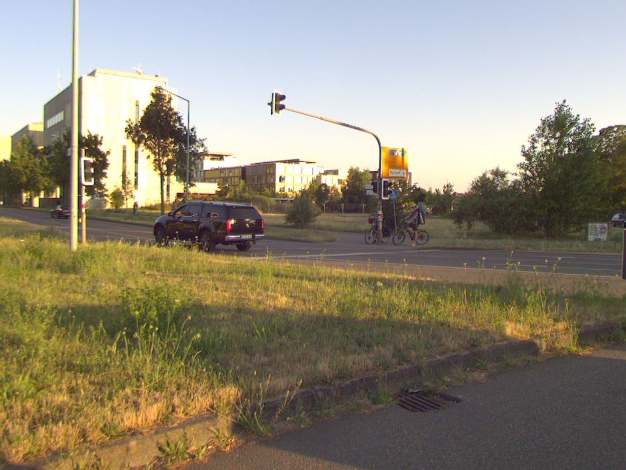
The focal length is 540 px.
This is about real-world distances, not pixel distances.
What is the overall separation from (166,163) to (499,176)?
82.9 ft

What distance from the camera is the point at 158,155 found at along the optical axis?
4497 cm

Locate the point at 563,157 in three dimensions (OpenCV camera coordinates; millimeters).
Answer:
(14514, -4322, 30904)

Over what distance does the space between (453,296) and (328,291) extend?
184cm

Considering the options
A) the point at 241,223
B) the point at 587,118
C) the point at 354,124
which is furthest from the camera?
the point at 587,118

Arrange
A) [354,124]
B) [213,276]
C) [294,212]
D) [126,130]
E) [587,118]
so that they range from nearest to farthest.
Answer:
[213,276]
[354,124]
[587,118]
[294,212]
[126,130]

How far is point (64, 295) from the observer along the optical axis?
743 centimetres

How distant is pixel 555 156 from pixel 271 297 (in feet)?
90.7

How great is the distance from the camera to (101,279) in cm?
894

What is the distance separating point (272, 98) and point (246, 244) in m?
5.86

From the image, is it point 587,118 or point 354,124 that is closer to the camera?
point 354,124

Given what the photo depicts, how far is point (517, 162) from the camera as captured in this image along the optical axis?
101 feet

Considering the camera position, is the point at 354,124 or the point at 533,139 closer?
the point at 354,124

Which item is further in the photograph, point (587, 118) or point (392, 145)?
point (587, 118)

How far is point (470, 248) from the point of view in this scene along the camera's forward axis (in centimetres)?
2309

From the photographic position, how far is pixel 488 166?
103 feet

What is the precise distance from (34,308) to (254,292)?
3.00 meters

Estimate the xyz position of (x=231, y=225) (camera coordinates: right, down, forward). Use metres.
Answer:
(-2.78, -0.33, 18.37)

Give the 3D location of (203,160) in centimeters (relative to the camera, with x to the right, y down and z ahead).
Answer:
(-907, -596, 4465)

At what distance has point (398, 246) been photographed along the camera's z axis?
2463cm

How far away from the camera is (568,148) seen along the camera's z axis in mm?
31220

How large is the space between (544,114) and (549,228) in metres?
6.48

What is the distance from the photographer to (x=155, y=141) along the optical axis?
141 ft
